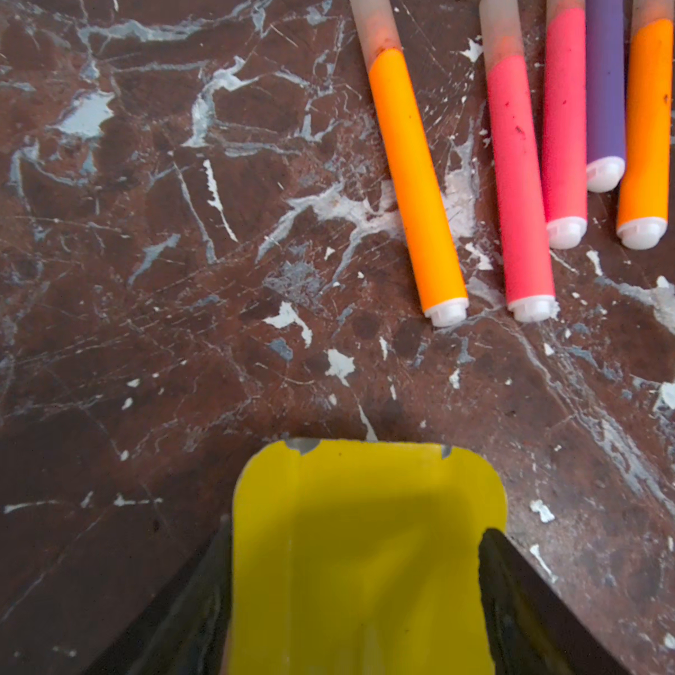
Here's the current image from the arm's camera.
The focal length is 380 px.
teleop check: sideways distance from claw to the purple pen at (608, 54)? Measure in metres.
0.107 metres to the right, roughly.
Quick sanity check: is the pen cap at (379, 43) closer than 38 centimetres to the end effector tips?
Yep.
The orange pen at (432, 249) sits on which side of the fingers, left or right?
Looks like right.
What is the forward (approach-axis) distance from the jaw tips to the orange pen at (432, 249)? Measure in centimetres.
Still 6.6 centimetres.
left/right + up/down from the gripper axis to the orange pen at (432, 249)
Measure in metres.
Move the gripper 0.027 metres to the right and 0.054 metres up.
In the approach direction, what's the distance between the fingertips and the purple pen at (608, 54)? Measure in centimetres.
12.8 centimetres in the pointing direction.
